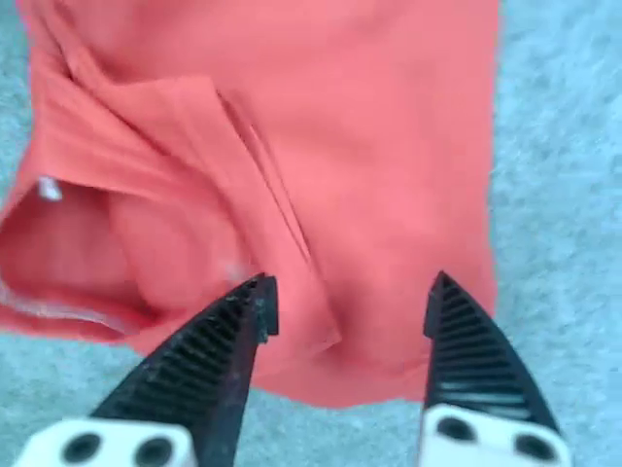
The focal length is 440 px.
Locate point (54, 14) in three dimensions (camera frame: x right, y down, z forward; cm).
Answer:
(-7.9, -6.7, 14.0)

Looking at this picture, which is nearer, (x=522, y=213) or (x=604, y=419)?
(x=522, y=213)

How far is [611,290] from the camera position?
7.65 inches

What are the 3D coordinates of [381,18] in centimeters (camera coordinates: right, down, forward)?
(2.4, -6.7, 14.3)

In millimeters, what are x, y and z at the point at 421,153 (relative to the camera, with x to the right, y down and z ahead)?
(43, -27, 164)

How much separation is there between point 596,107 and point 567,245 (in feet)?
0.185

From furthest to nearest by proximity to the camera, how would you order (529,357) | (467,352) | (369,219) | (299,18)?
(529,357) > (369,219) > (299,18) > (467,352)

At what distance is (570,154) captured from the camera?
0.542 ft

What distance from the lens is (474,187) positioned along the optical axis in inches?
6.70

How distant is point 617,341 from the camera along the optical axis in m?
0.208

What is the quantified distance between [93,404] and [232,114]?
0.545 feet

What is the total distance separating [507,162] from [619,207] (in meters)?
0.053

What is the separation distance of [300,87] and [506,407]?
4.49 inches

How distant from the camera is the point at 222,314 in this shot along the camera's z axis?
11.0 centimetres

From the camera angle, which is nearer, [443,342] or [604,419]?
[443,342]

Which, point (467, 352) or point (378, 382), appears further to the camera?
point (378, 382)

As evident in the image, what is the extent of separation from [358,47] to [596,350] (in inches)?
7.10

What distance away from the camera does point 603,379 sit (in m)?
0.219

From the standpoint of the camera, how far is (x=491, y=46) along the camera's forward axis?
0.148m

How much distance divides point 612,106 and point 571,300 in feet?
0.277

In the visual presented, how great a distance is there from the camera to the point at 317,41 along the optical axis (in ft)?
0.475

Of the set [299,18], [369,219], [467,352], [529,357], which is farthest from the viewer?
[529,357]

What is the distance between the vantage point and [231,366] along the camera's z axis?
9.4cm
